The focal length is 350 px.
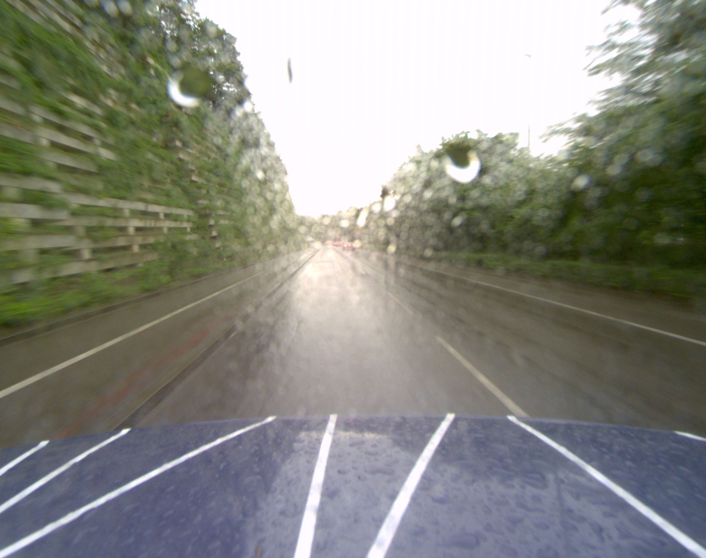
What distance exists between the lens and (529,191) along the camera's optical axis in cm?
1259

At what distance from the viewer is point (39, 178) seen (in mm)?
6496

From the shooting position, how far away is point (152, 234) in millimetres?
12539

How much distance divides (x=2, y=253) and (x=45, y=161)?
4025 millimetres

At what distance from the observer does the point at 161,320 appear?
672cm

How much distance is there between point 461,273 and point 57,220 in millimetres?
13688

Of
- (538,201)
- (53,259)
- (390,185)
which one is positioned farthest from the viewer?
(390,185)

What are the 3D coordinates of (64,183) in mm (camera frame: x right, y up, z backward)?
(-6479, 2138, -7227)

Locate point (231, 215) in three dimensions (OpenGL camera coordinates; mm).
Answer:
(-7684, 4029, -21063)

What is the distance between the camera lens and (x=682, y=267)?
872 cm

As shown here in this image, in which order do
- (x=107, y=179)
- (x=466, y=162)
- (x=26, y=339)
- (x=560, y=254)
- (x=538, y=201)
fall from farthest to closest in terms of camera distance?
(x=466, y=162) > (x=538, y=201) > (x=560, y=254) > (x=107, y=179) > (x=26, y=339)

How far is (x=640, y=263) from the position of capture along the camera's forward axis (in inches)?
373

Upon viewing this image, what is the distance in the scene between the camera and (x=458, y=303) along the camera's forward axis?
28.4 feet

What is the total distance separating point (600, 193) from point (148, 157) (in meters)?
16.9

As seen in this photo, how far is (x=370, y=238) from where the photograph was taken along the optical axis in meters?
58.7

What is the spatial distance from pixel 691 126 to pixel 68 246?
11888mm

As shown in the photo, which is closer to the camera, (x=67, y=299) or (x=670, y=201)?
(x=67, y=299)

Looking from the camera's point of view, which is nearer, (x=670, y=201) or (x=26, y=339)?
(x=26, y=339)

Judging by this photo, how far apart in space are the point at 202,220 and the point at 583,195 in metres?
16.2

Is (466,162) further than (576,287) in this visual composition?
Yes

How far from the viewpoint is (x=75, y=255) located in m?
8.42

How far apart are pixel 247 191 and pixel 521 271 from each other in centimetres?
2312

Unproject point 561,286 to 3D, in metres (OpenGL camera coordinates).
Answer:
(5.69, -0.16, -9.93)
